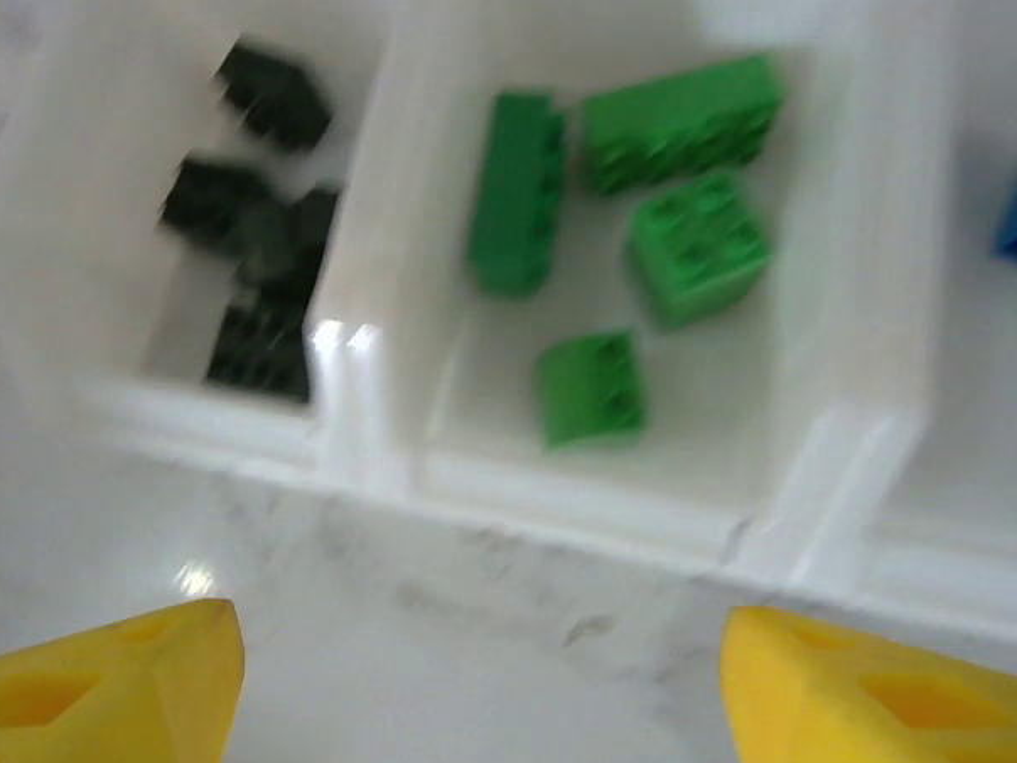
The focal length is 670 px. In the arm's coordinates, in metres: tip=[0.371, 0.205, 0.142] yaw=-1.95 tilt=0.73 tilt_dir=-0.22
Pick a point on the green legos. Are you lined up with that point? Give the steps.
Green legos: pixel (680, 225)
Spot straight below the gripper: (539, 605)
Offset right in the image ≈ 0.047 m
Offset up in the image ≈ 0.109 m
Image right, in the arm's axes = (cos(yaw), sin(yaw)) = (cos(-1.95), sin(-1.95)) = (-0.370, -0.929)
Image up, in the arm's axes = (-sin(yaw), cos(yaw)) = (0.929, -0.370)
Move = offset right × image right + offset up × image up = 0.047 × (-0.370, -0.929) + 0.109 × (0.929, -0.370) = (0.084, -0.084) m
Goal = tip + move = (0.371, 0.205) + (0.084, -0.084) = (0.455, 0.121) m
Distance to move = √(0.084² + (-0.084)²) = 0.119 m
Lined up (within 0.02 m)? 0.119 ≥ 0.02, so no
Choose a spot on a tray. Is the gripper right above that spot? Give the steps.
Tray: pixel (581, 502)
Spot straight below the gripper: (539, 605)
Offset right in the image ≈ 0.015 m
Offset up in the image ≈ 0.028 m
Image right, in the arm's axes = (cos(yaw), sin(yaw)) = (cos(-1.95), sin(-1.95)) = (-0.370, -0.929)
Image up, in the arm's axes = (-sin(yaw), cos(yaw)) = (0.929, -0.370)
Move = offset right × image right + offset up × image up = 0.015 × (-0.370, -0.929) + 0.028 × (0.929, -0.370) = (0.020, -0.024) m
Goal = tip + move = (0.371, 0.205) + (0.020, -0.024) = (0.391, 0.181) m
Distance to move = √(0.020² + (-0.024)²) = 0.031 m
Lined up (within 0.02 m)? 0.031 ≥ 0.02, so no
